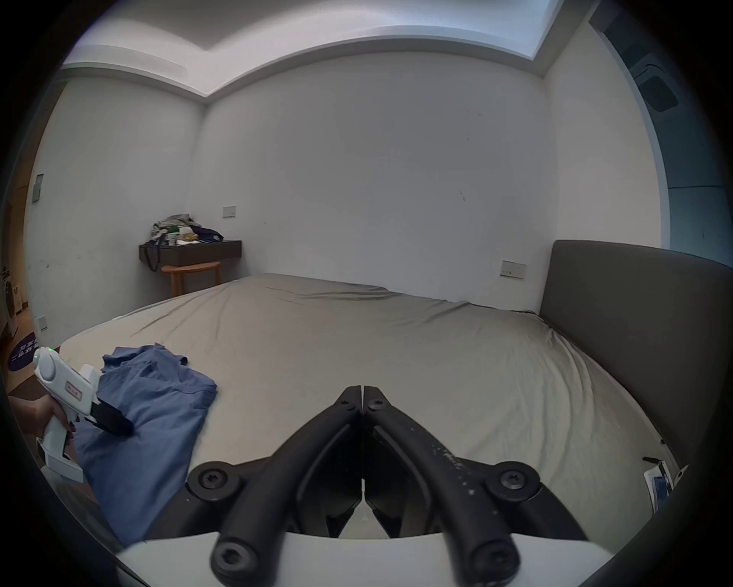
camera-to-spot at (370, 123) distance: 112.6 cm.
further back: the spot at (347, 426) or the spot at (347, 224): The spot at (347, 224).
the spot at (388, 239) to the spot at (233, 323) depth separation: 61.4 cm.
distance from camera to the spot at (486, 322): 88.5 cm.
